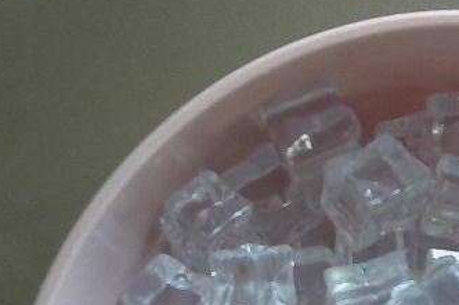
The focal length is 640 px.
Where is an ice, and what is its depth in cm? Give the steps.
Position in the image: (378, 187)
Endpoints: (328, 213), (427, 167)
Size in pixels = √((427 − 328)² + (213 − 167)²) = 109 px
True size ≈ 3.1 cm
Depth = focal length × true size / size in pixels = 640 × 3.1 / 109 = 18.2 cm
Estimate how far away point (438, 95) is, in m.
0.197
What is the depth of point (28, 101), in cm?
23.3
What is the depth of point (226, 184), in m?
0.187
